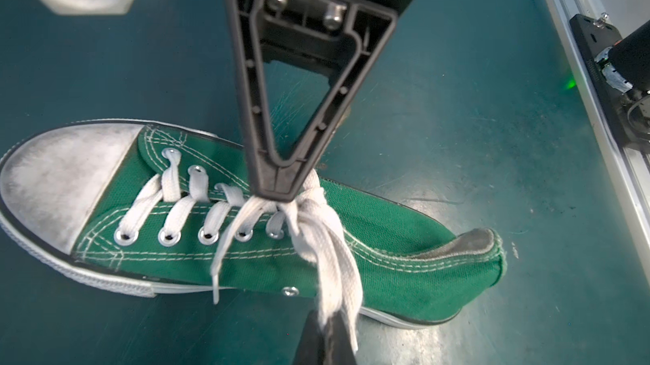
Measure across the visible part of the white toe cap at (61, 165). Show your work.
Actual size: about 4.7 cm
Edges: (24, 143), (104, 190)
Size in the image = sqrt((104 - 24)^2 + (190 - 143)^2) = 93 px
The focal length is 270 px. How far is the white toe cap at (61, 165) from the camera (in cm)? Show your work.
Depth = focal length * actual size / size in the image = 270 * 4.7 / 93 = 13.6 cm
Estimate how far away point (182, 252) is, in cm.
13.0
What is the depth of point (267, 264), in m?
0.13
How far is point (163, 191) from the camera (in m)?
0.14
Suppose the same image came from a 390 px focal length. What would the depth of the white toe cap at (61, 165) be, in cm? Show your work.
Depth = focal length * actual size / size in the image = 390 * 4.7 / 93 = 19.7 cm
